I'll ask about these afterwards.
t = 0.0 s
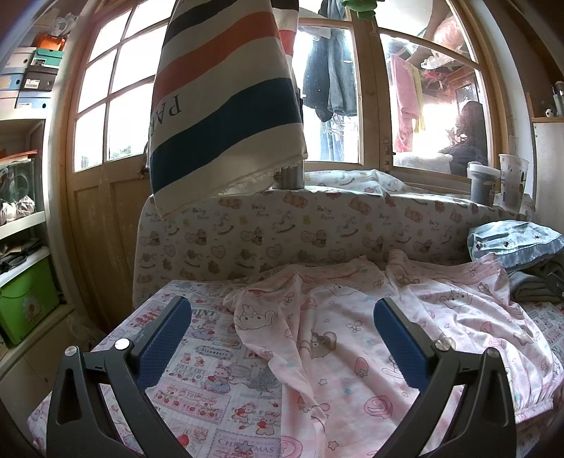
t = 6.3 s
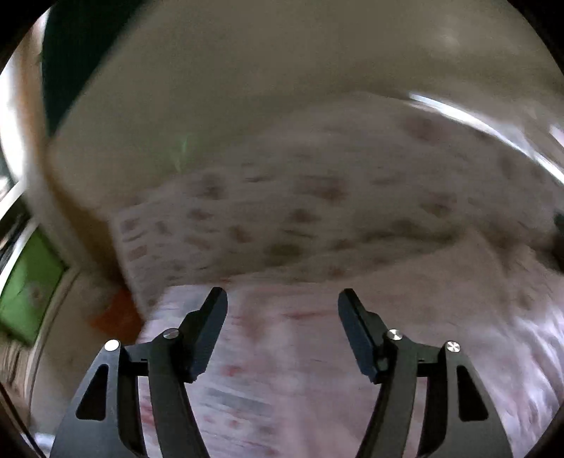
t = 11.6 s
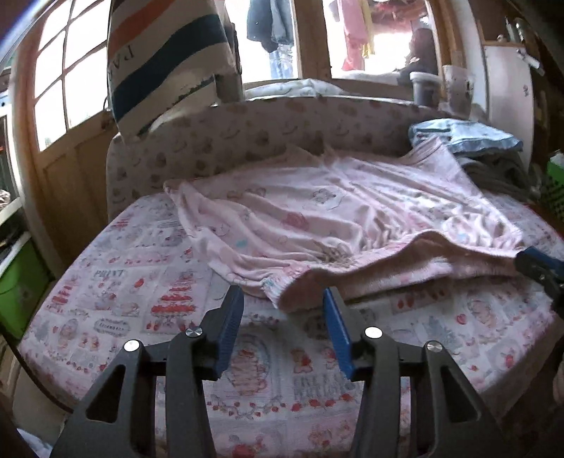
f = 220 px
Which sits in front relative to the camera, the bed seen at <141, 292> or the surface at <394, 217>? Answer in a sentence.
The bed seen at <141, 292> is nearer the lens.
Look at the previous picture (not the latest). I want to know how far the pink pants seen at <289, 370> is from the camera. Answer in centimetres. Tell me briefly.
Close to 12.4 centimetres.
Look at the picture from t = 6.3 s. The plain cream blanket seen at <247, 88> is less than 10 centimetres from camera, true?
Nope.
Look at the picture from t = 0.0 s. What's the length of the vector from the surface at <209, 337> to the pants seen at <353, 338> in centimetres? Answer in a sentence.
They're about 16.9 centimetres apart.
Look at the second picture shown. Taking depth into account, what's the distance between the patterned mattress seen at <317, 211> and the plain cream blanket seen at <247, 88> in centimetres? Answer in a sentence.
They're about 14.7 centimetres apart.
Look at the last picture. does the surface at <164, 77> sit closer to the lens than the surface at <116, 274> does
Nope.
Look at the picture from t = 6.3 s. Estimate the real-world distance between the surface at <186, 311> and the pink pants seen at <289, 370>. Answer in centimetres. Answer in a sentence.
I'd say 9.2 centimetres.
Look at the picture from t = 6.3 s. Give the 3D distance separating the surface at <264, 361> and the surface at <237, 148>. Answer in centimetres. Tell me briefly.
Looks like 19.0 centimetres.
